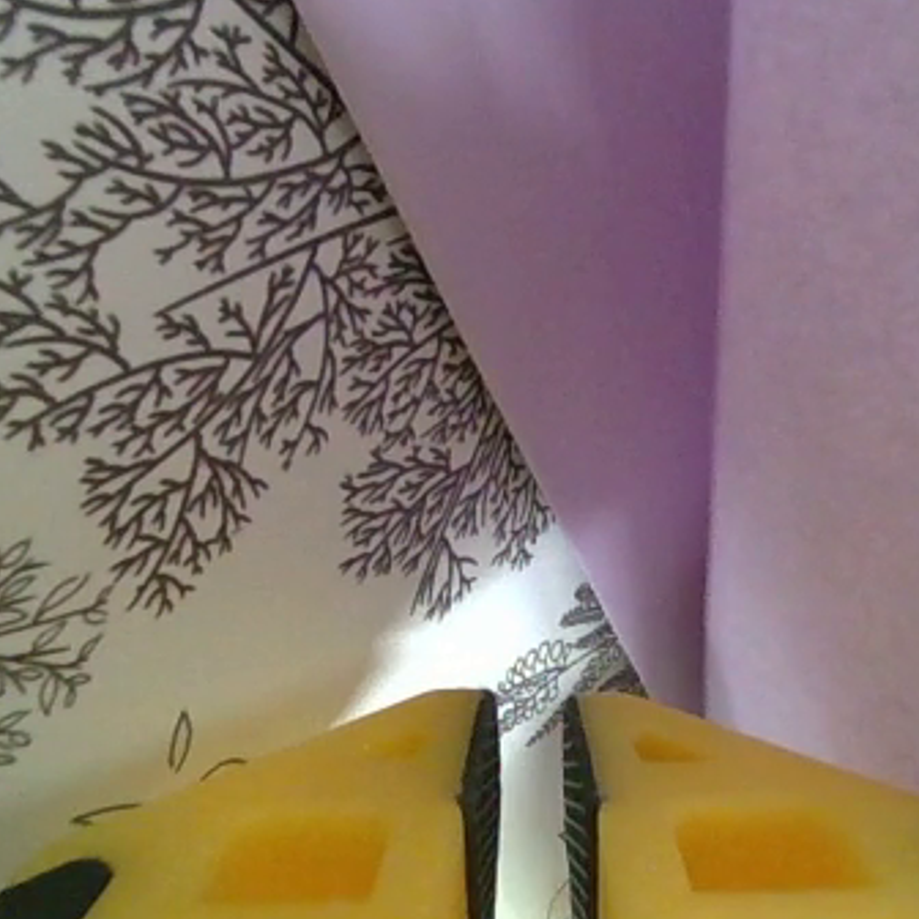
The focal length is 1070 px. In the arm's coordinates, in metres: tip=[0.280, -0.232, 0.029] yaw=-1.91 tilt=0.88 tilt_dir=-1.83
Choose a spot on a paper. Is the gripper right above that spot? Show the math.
Paper: pixel (914, 184)
Going straight down, the gripper lands at: (410, 669)
Gap right in the picture: about 0.010 m
Gap up in the picture: about 0.051 m
Picture right, in the arm's axes = (cos(yaw), sin(yaw)) = (cos(-1.91), sin(-1.91)) = (-0.333, -0.943)
Picture up, in the arm's axes = (-sin(yaw), cos(yaw)) = (0.943, -0.333)
Move = gap right * picture right + gap up * picture up = 0.010 * (-0.333, -0.943) + 0.051 * (0.943, -0.333) = (0.045, -0.026) m
Goal = tip + move = (0.280, -0.232) + (0.045, -0.026) = (0.325, -0.258) m
Length of the move = sqrt(0.045^2 + (-0.026)^2) = 0.052 m
Lined up (within 0.02 m)? 0.052 >= 0.02, so no
